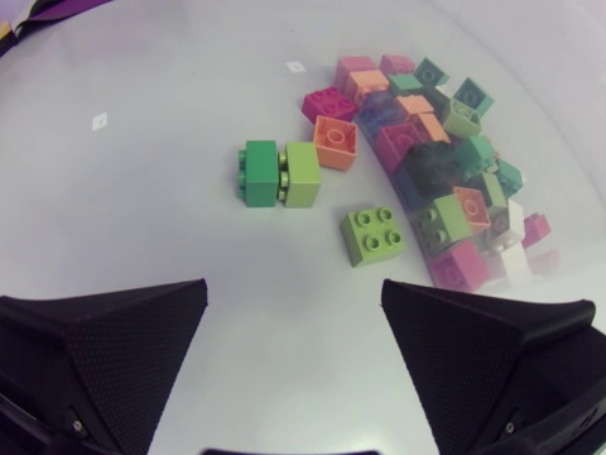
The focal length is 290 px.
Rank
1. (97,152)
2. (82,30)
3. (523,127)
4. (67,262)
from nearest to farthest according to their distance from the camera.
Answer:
(523,127)
(67,262)
(97,152)
(82,30)

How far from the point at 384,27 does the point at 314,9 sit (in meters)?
0.259

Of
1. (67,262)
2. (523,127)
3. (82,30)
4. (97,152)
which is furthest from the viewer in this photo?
(82,30)

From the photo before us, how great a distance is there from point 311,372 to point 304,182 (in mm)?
112

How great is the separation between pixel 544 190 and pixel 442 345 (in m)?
0.097

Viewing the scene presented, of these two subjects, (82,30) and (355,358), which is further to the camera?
(82,30)

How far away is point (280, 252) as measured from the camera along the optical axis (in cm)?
18.0

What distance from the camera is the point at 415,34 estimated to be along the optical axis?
0.136m

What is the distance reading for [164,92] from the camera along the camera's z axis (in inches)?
8.67

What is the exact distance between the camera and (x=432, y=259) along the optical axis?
187 mm

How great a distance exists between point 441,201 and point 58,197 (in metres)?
0.284

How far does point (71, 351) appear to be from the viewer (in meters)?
0.034

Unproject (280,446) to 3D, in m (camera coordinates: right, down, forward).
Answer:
(-0.012, 0.128, 0.131)

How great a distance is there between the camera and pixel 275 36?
0.930 feet

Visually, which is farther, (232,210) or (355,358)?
(232,210)

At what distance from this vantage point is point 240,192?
190 millimetres

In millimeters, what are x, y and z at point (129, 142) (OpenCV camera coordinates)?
(-140, -67, 194)

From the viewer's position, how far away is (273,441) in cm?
13.2

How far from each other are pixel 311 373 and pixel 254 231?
9.5 centimetres

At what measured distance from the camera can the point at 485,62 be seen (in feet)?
0.336

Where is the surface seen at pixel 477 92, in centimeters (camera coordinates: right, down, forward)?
(9.2, -6.8, 11.7)

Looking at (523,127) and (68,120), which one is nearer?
(523,127)

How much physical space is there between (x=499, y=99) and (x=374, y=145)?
0.413 feet
